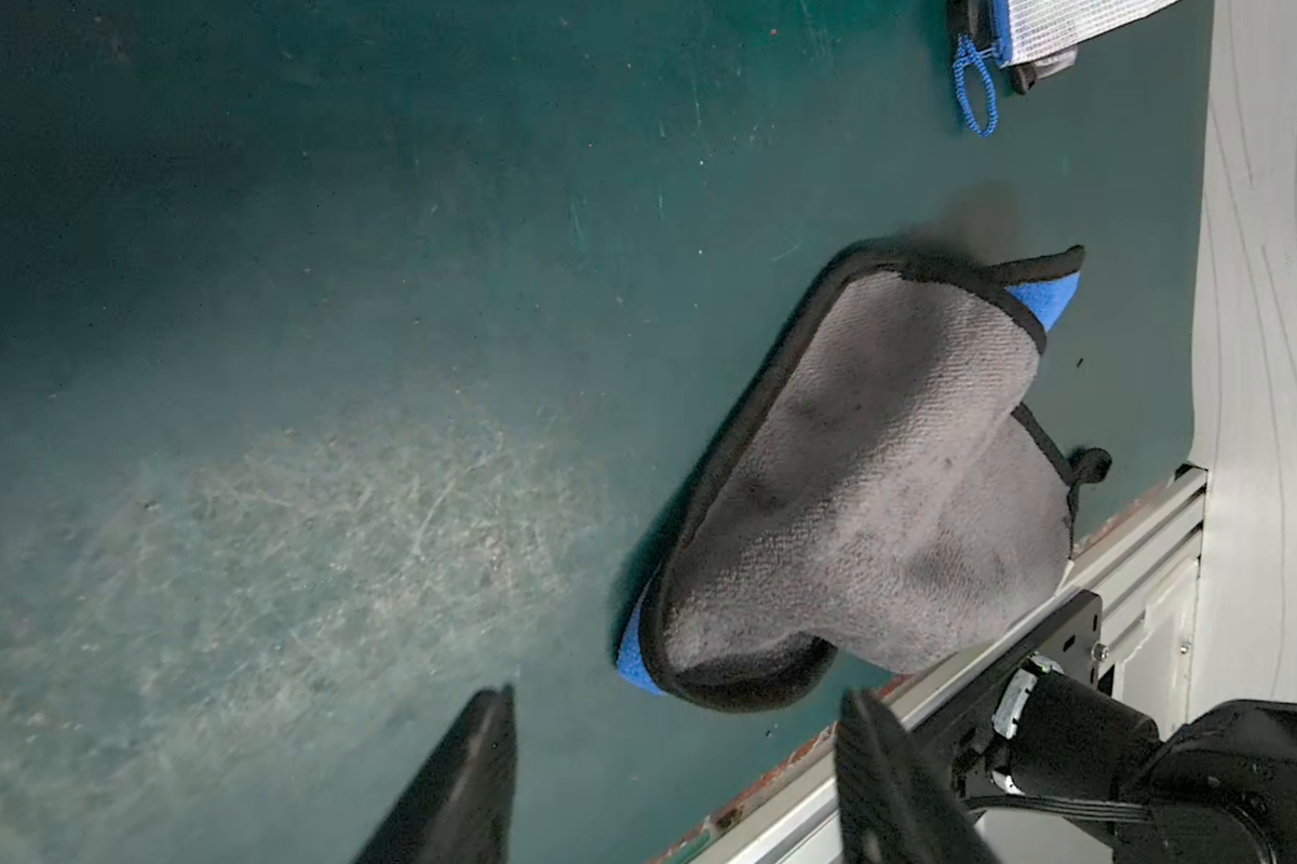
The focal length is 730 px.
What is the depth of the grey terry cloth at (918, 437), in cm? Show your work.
Physical size ≈ 17.0 cm
Edges: (804, 692), (995, 268)
Size in the image = sqrt((995 - 804)^2 + (692 - 268)^2) = 465 px
Depth = focal length * physical size / size in the image = 730 * 17.0 / 465 = 26.7 cm
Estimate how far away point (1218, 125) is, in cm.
52.5
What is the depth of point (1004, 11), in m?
0.303
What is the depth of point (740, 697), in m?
0.253
